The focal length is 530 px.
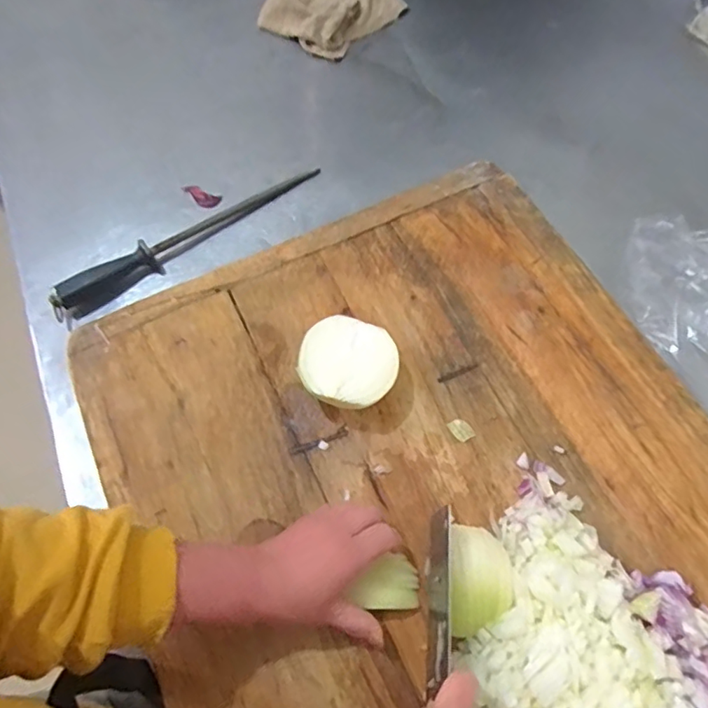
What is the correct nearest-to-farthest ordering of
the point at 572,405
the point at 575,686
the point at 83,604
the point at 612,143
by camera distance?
the point at 83,604
the point at 575,686
the point at 572,405
the point at 612,143

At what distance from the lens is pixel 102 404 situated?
56.4 cm

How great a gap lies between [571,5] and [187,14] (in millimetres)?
667

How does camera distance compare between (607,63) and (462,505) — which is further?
(607,63)

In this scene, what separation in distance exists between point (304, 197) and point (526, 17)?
525mm

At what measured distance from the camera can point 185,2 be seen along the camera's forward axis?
0.92 meters

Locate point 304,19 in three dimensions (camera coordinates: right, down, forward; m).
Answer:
(-0.083, -0.564, 0.865)

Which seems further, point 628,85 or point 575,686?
point 628,85

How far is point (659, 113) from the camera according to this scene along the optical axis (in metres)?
0.81

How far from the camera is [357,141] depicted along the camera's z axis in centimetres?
82.5

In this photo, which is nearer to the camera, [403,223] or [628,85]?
[403,223]

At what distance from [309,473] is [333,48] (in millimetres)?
702

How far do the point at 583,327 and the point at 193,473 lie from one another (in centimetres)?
43.8

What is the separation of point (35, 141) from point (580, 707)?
121.5 centimetres

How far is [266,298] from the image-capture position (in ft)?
1.96

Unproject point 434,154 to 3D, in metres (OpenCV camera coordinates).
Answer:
(0.125, -0.311, 0.810)

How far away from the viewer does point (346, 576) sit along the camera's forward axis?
16.83 inches

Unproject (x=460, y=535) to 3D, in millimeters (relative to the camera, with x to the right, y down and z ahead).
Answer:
(93, 158, 474)

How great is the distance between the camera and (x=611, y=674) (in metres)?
0.43

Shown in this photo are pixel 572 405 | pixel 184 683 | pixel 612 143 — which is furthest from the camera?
pixel 612 143

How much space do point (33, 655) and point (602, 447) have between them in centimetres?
49.0

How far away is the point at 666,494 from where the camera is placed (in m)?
0.51

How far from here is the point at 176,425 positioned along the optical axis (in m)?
0.55
